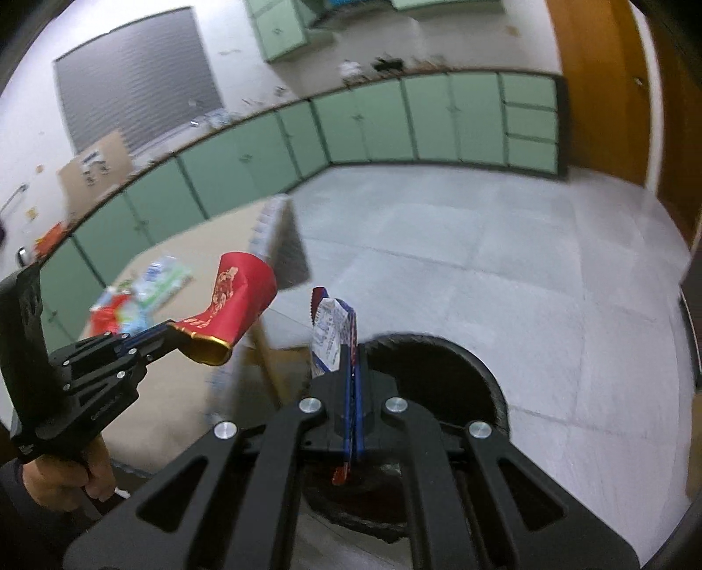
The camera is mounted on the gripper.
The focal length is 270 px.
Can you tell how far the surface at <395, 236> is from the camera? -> roughly 127.7 centimeters
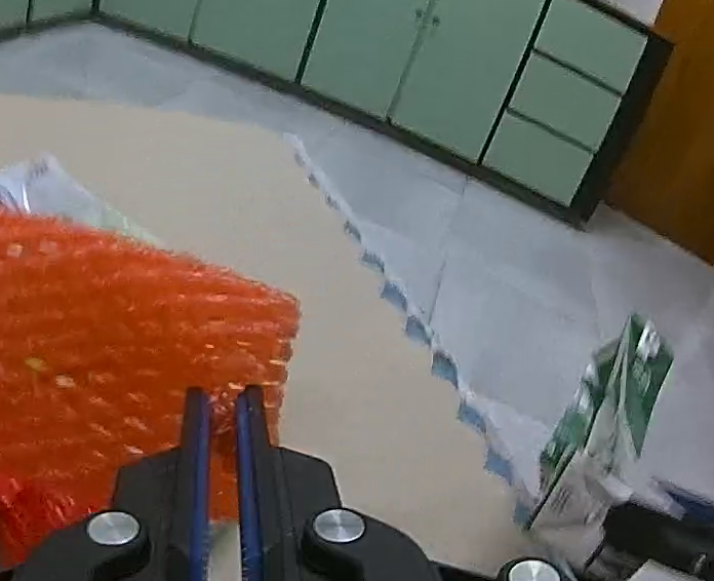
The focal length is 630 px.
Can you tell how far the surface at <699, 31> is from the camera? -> roughly 224.1 centimeters
